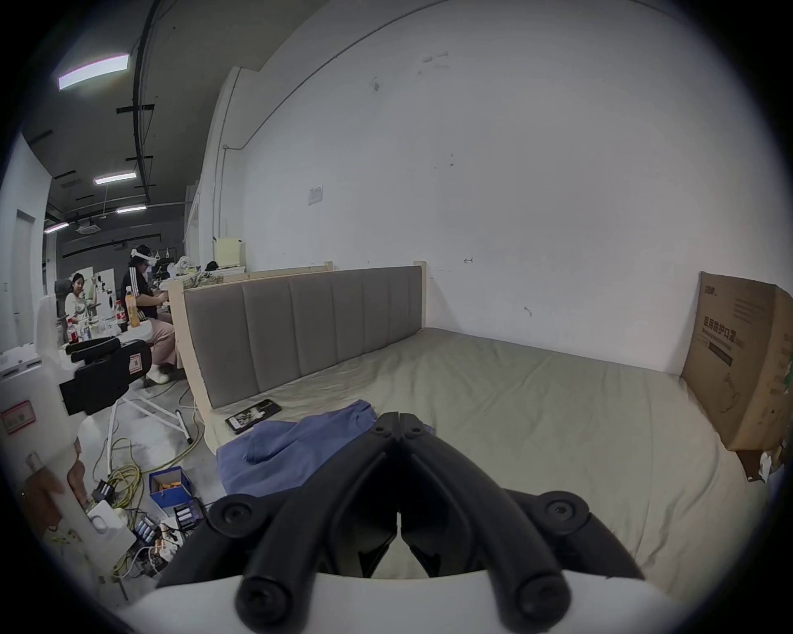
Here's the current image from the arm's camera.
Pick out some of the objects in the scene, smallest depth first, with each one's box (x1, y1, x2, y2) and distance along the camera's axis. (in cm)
1. blue folded cloth: [217, 400, 377, 496]; 38.5 cm
2. black smartphone: [226, 399, 282, 434]; 47.4 cm

